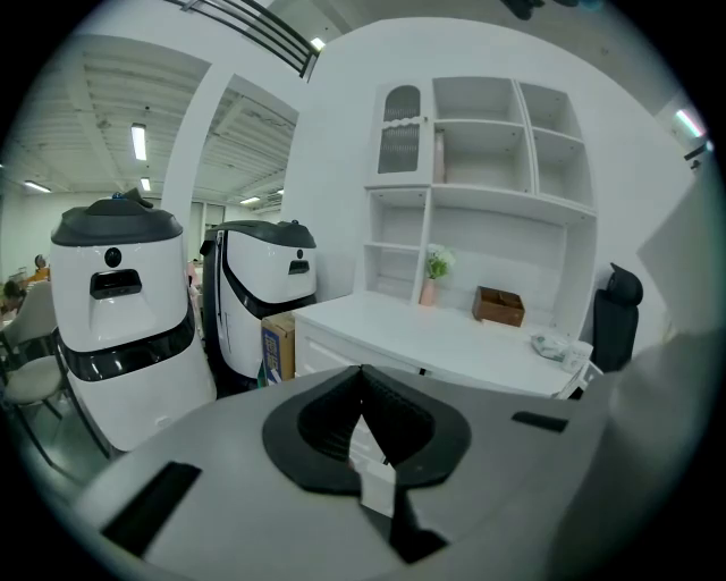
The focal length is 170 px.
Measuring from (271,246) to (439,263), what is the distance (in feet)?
2.475

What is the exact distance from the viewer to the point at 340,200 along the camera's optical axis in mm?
1050

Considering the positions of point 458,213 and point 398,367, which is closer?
point 398,367

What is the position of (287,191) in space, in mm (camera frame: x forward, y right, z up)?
(1324, -639, 837)

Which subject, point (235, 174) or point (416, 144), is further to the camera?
point (235, 174)

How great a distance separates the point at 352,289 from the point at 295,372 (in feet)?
2.092

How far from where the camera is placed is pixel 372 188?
701 millimetres

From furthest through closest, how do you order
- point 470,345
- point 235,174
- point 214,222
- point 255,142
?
point 214,222, point 235,174, point 255,142, point 470,345

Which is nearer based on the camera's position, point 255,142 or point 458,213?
point 458,213

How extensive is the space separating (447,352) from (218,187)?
5.637 m

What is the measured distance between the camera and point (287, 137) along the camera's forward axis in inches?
73.23

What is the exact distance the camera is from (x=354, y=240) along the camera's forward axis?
1.037 metres

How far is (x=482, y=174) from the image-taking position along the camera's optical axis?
64.0 centimetres

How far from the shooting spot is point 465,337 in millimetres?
457

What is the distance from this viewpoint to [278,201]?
4102 millimetres

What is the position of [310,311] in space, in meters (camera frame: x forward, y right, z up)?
(0.534, -0.161, -0.082)

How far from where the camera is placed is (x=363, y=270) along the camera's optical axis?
2.626 ft

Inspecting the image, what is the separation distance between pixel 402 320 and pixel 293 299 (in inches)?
23.62

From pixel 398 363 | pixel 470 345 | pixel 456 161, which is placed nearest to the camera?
pixel 398 363

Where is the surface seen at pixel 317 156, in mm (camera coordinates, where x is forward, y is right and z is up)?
(1113, -334, 1009)

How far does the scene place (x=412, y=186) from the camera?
2.021 feet

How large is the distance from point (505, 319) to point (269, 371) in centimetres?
96.9

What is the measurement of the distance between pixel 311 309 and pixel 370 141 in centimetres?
79.4
